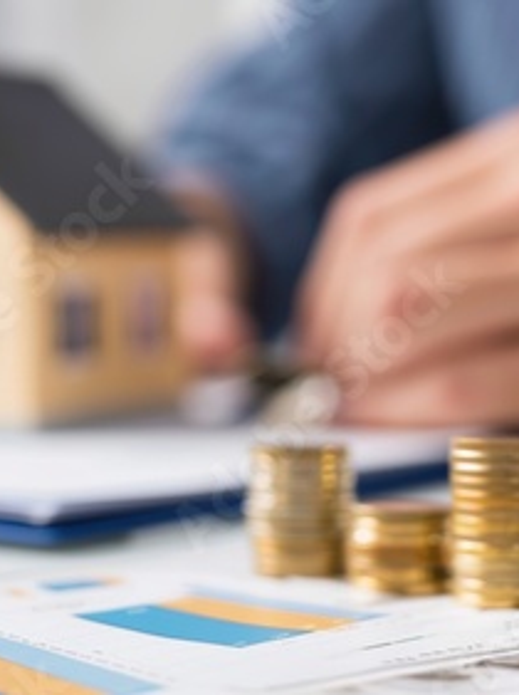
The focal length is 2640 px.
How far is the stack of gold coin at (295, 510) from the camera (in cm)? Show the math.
Endpoints: (295, 444), (295, 576)
Physical span ≈ 3.0 cm
Span in pixels = 576 - 444 = 132 px
Depth = focal length · physical span / span in pixels = 2640 · 3.0 / 132 = 60.0 cm
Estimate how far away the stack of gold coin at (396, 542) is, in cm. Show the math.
Endpoints: (345, 547), (446, 547)
Physical span ≈ 2.2 cm
Span in pixels = 446 - 345 = 101 px
Depth = focal length · physical span / span in pixels = 2640 · 2.2 / 101 = 57.5 cm
